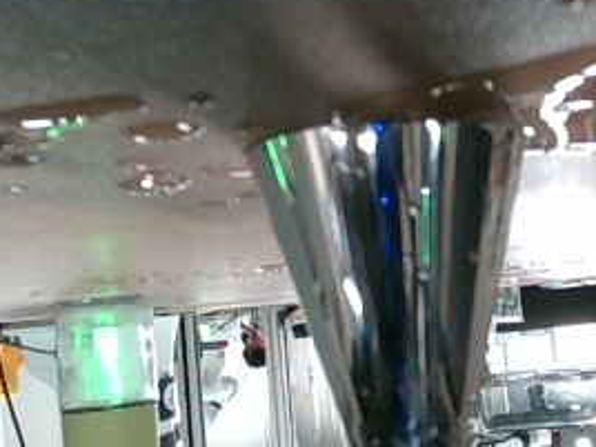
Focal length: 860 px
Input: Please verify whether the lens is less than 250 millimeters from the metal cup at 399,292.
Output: Yep
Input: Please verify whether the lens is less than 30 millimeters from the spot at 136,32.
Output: Nope
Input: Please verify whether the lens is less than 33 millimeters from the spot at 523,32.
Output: Nope
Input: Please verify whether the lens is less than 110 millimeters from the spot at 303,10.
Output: Yep
